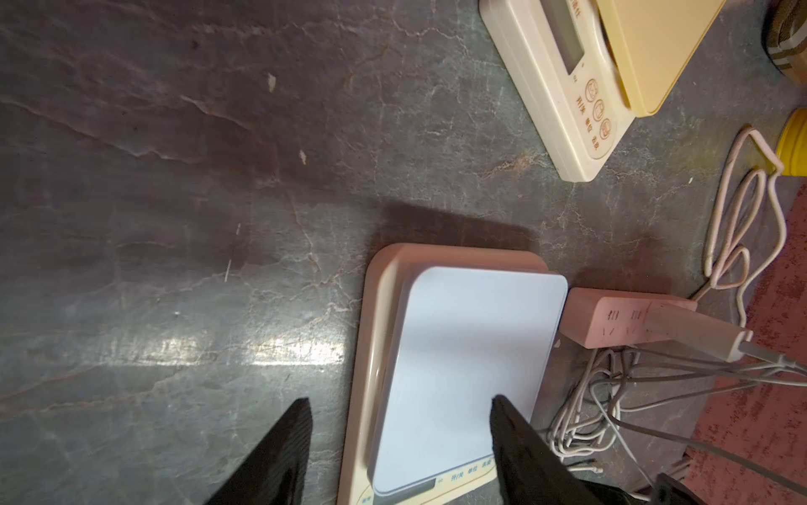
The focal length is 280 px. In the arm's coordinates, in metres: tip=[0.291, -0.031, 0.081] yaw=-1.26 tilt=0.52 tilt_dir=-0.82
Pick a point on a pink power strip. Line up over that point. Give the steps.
Pink power strip: pixel (603, 316)
Going straight down, the gripper lands at: (340, 317)
Gap right in the picture: about 0.214 m
Gap up in the picture: about -0.038 m
Picture right, in the arm's axes = (cos(yaw), sin(yaw)) = (cos(-1.26), sin(-1.26)) = (0.306, -0.952)
Picture up, in the arm's axes = (-sin(yaw), cos(yaw)) = (0.952, 0.306)
Move = gap right * picture right + gap up * picture up = 0.214 * (0.306, -0.952) + (-0.038) * (0.952, 0.306) = (0.029, -0.215) m
Target = tip + move = (0.291, -0.031) + (0.029, -0.215) = (0.320, -0.246) m
Length of the move = sqrt(0.029^2 + (-0.215)^2) = 0.217 m
Already lined up (within 0.02 m)? 0.217 >= 0.02, so no
